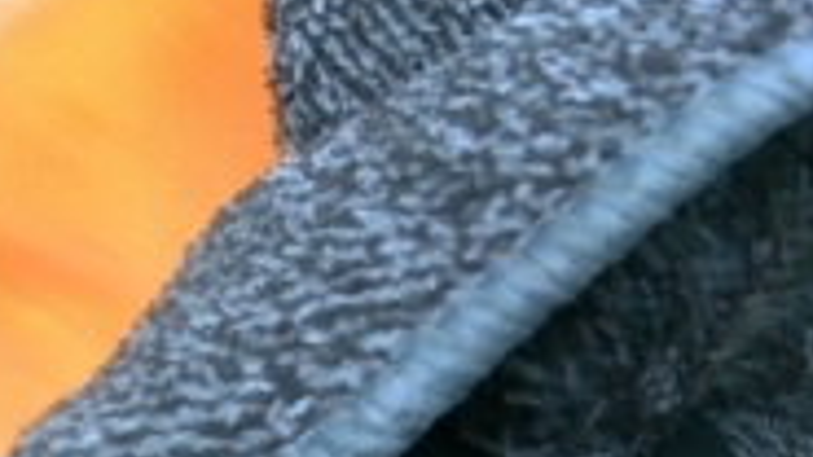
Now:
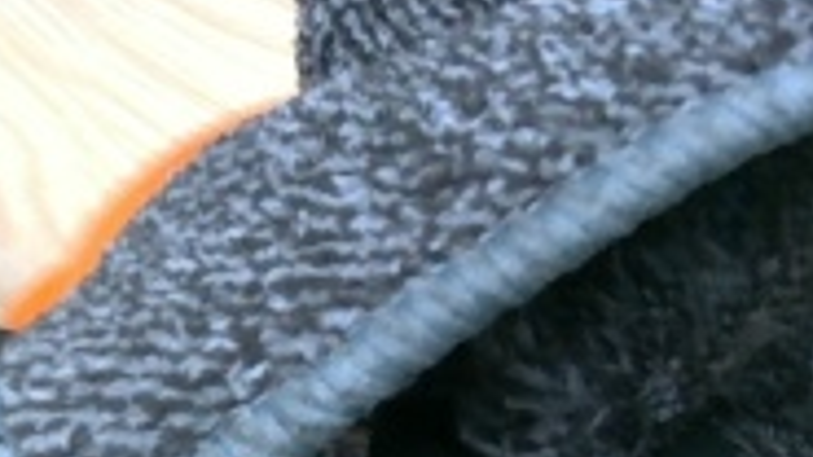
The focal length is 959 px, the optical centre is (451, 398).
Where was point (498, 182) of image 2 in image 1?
moved
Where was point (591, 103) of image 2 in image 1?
moved
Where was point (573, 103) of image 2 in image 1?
moved
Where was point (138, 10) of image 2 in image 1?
out of view
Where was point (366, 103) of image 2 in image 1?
moved
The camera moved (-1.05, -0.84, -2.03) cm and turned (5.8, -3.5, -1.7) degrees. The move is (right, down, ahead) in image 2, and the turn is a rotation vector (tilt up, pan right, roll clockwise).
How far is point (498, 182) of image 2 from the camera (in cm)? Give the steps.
In image 1: it moved, so can't triangulate
Depth ≈ 7.2 cm
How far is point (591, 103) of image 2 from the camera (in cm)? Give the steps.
In image 1: it moved, so can't triangulate
Depth ≈ 7.1 cm
